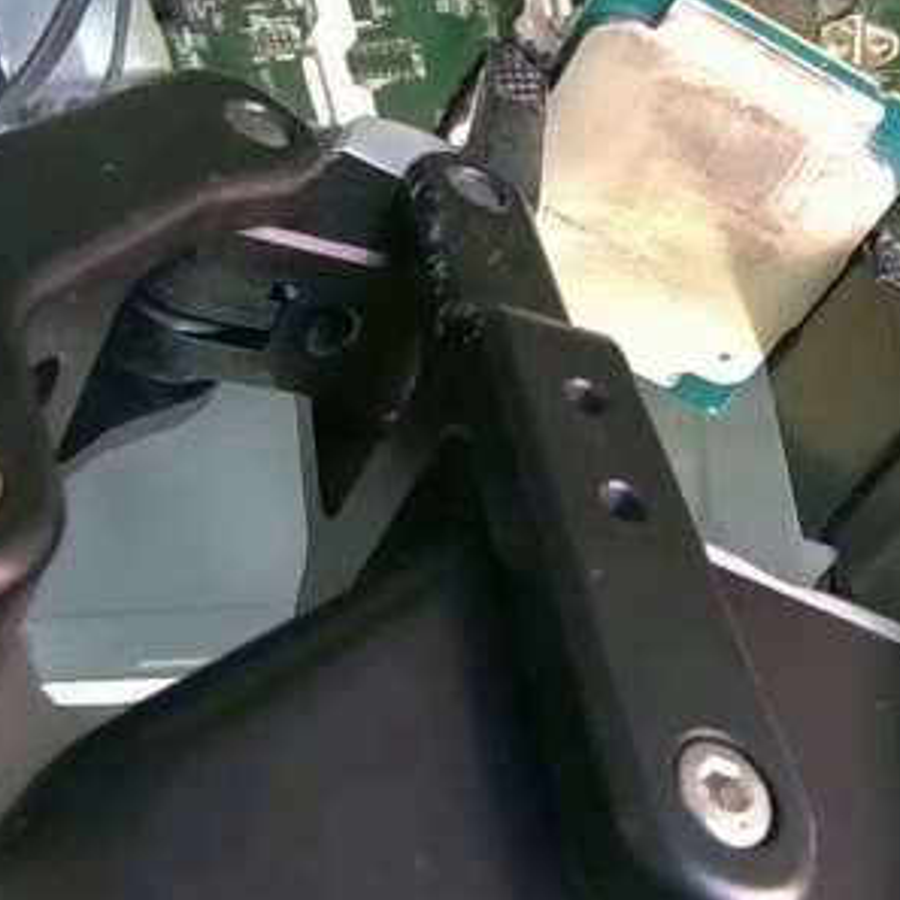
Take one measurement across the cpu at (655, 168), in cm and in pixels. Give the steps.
Actual size ≈ 4.2 cm
Edges: (547, 106), (838, 274)
Apparent size = √((838 − 547)² + (274 − 106)²) = 336 px
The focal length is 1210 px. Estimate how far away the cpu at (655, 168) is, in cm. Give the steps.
Depth = focal length × actual size ÷ apparent size = 1210 × 4.2 ÷ 336 = 15.1 cm
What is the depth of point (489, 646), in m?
0.07
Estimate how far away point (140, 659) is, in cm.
24.5
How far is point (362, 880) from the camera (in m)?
0.06
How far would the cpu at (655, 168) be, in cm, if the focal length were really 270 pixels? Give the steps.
Depth = focal length × actual size ÷ apparent size = 270 × 4.2 ÷ 336 = 3.4 cm
